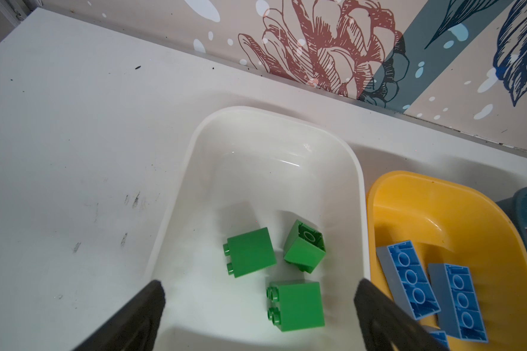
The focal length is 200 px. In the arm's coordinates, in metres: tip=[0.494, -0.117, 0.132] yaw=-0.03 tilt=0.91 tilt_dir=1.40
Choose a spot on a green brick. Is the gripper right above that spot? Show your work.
Green brick: pixel (248, 248)
Where the gripper would land: (235, 281)
Offset right in the picture: about 0.008 m
Offset up in the picture: about 0.025 m
Picture right, in the arm's axes = (cos(yaw), sin(yaw)) = (cos(-0.03), sin(-0.03)) = (1.000, -0.030)
Picture up, in the arm's axes = (-sin(yaw), cos(yaw)) = (0.030, 1.000)
Move = offset right * picture right + offset up * picture up = 0.008 * (1.000, -0.030) + 0.025 * (0.030, 1.000) = (0.009, 0.025) m
New position = tip + move = (0.494, -0.117) + (0.009, 0.025) = (0.503, -0.092) m
Distance to move = sqrt(0.009^2 + 0.025^2) = 0.027 m
Lined up (within 0.02 m)? 0.027 >= 0.02, so no
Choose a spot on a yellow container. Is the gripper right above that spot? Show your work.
Yellow container: pixel (459, 229)
Where the gripper would land: (235, 281)
Offset right in the picture: about 0.259 m
Offset up in the picture: about 0.049 m
Picture right, in the arm's axes = (cos(yaw), sin(yaw)) = (cos(-0.03), sin(-0.03)) = (1.000, -0.030)
Picture up, in the arm's axes = (-sin(yaw), cos(yaw)) = (0.030, 1.000)
Move = offset right * picture right + offset up * picture up = 0.259 * (1.000, -0.030) + 0.049 * (0.030, 1.000) = (0.260, 0.041) m
New position = tip + move = (0.494, -0.117) + (0.260, 0.041) = (0.754, -0.076) m
Distance to move = sqrt(0.260^2 + 0.041^2) = 0.263 m
Lined up (within 0.02 m)? 0.263 >= 0.02, so no
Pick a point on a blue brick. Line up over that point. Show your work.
Blue brick: pixel (409, 285)
Where the gripper would land: (235, 281)
Offset right in the picture: about 0.175 m
Offset up in the picture: about -0.005 m
Picture right, in the arm's axes = (cos(yaw), sin(yaw)) = (cos(-0.03), sin(-0.03)) = (1.000, -0.030)
Picture up, in the arm's axes = (-sin(yaw), cos(yaw)) = (0.030, 1.000)
Move = offset right * picture right + offset up * picture up = 0.175 * (1.000, -0.030) + (-0.005) * (0.030, 1.000) = (0.175, -0.010) m
New position = tip + move = (0.494, -0.117) + (0.175, -0.010) = (0.669, -0.127) m
Distance to move = sqrt(0.175^2 + (-0.010)^2) = 0.175 m
Lined up already (within 0.02 m)? 0.175 >= 0.02, so no
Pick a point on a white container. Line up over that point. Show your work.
White container: pixel (270, 171)
Where the gripper would land: (235, 281)
Offset right in the picture: about 0.038 m
Offset up in the picture: about 0.111 m
Picture right, in the arm's axes = (cos(yaw), sin(yaw)) = (cos(-0.03), sin(-0.03)) = (1.000, -0.030)
Picture up, in the arm's axes = (-sin(yaw), cos(yaw)) = (0.030, 1.000)
Move = offset right * picture right + offset up * picture up = 0.038 * (1.000, -0.030) + 0.111 * (0.030, 1.000) = (0.041, 0.110) m
New position = tip + move = (0.494, -0.117) + (0.041, 0.110) = (0.535, -0.007) m
Distance to move = sqrt(0.041^2 + 0.110^2) = 0.117 m
Lined up already (within 0.02 m)? 0.117 >= 0.02, so no
